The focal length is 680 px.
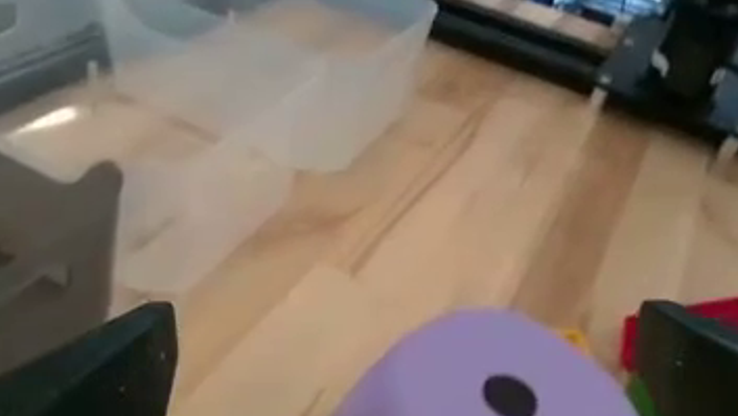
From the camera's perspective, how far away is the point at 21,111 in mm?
413

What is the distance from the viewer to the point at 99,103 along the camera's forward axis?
1.449ft

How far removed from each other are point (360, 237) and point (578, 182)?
174 mm

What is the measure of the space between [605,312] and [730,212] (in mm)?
170

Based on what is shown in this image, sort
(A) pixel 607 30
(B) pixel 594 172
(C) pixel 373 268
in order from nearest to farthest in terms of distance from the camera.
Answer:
(C) pixel 373 268
(B) pixel 594 172
(A) pixel 607 30

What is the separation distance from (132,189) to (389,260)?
0.151m

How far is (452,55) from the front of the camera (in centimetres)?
60.0

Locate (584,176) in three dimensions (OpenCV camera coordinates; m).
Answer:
(0.150, -0.022, 0.475)

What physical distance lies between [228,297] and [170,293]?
0.091ft

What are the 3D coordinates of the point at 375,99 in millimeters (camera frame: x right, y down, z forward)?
(4, -69, 433)

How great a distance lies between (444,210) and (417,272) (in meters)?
0.064

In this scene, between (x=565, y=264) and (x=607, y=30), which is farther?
(x=607, y=30)

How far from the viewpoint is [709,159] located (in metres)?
0.527

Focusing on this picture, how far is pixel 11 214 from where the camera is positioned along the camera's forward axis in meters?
0.310

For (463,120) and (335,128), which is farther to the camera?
(463,120)

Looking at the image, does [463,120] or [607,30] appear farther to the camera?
[607,30]

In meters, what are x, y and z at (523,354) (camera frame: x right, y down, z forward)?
(0.049, 0.047, 0.217)

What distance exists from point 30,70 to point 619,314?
37.7 cm

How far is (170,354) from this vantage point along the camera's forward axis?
0.339ft

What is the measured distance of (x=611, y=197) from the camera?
458mm

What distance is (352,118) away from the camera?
0.412 m

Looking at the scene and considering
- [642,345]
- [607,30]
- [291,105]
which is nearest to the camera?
[642,345]

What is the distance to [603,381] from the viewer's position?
8.45 inches
